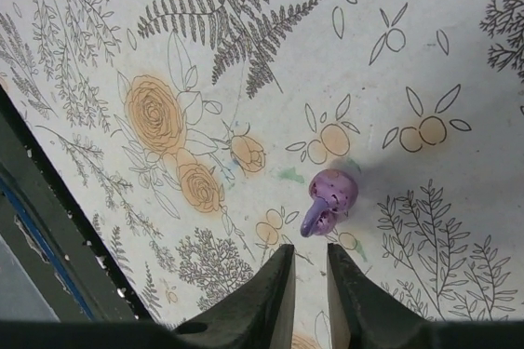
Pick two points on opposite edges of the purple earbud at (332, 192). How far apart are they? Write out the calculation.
Real size ≈ 2.5 cm
Edge pixels: (324, 234), (337, 170)
Size in the image = sqrt((337 - 324)^2 + (234 - 170)^2) = 65 px
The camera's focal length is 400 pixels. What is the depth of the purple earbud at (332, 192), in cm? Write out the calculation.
Distance from the camera = focal length * real size / size in the image = 400 * 2.5 / 65 = 15.4 cm
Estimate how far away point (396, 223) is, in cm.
15.4
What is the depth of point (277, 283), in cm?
10.1
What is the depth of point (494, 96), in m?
0.120
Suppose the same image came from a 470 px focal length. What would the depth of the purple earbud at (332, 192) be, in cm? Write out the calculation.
Distance from the camera = focal length * real size / size in the image = 470 * 2.5 / 65 = 18.1 cm
